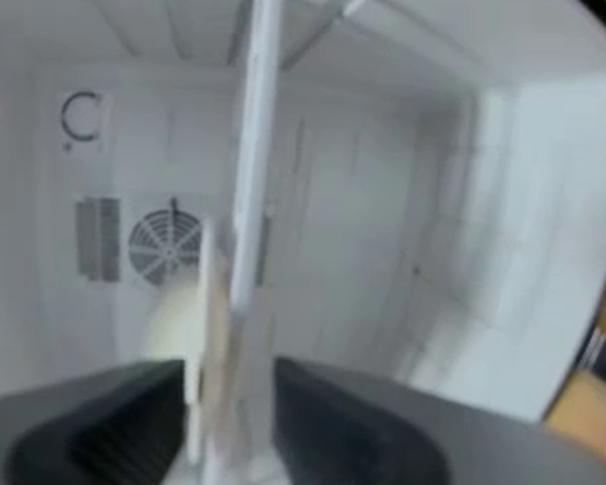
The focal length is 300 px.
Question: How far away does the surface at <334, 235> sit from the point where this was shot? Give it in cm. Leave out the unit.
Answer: 30.8

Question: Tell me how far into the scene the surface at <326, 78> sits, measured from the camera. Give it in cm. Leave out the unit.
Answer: 24.2

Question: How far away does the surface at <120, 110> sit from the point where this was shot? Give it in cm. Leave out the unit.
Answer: 21.3

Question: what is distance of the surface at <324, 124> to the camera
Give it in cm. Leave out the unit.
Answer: 27.0

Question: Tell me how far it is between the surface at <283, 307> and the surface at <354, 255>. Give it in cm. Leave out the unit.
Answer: 9.2

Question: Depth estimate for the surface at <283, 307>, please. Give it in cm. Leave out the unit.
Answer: 31.8

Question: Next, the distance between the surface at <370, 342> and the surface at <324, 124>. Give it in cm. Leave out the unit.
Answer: 25.4

